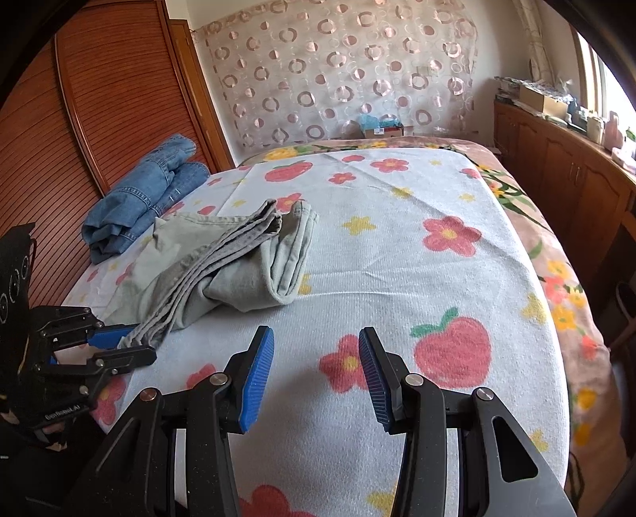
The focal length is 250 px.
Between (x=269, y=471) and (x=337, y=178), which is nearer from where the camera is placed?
(x=269, y=471)

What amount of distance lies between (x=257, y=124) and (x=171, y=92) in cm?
111.4

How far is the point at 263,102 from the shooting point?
169.6cm

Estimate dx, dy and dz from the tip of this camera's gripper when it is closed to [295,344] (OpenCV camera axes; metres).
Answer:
(-0.014, 0.007, 0.016)

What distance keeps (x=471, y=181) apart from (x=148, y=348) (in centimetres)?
35.9

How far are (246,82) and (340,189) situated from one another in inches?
81.37

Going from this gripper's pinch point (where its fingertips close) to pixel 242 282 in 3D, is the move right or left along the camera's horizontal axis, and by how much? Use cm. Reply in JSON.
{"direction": "left", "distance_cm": 5.2}

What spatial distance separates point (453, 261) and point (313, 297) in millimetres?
104

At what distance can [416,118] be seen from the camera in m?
1.518

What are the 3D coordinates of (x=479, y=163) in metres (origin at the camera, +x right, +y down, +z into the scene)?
(0.731, -0.489, 0.862)

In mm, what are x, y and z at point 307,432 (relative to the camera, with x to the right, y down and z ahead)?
(-4, 80, 106)

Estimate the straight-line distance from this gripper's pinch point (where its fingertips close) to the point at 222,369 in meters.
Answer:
0.066

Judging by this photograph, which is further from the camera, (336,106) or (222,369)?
(336,106)

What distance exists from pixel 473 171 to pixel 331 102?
1799mm

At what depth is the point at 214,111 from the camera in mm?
1784

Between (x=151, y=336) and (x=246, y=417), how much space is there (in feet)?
0.475

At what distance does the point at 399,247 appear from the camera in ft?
0.606

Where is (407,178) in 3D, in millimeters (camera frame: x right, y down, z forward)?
(106, -109, 264)

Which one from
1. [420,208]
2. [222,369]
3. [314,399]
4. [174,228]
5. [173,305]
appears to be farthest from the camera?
[174,228]

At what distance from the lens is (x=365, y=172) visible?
29.7 cm

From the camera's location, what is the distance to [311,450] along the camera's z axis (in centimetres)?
9.8

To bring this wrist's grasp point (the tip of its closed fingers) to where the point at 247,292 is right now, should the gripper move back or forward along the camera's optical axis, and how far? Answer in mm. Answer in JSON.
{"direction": "forward", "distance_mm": 34}

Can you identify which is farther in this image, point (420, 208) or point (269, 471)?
point (420, 208)

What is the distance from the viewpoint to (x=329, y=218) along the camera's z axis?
0.764 ft

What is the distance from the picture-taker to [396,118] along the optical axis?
157.8cm

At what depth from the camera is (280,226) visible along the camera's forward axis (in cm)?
20.1

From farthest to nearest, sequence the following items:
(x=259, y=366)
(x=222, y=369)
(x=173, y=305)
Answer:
1. (x=173, y=305)
2. (x=222, y=369)
3. (x=259, y=366)
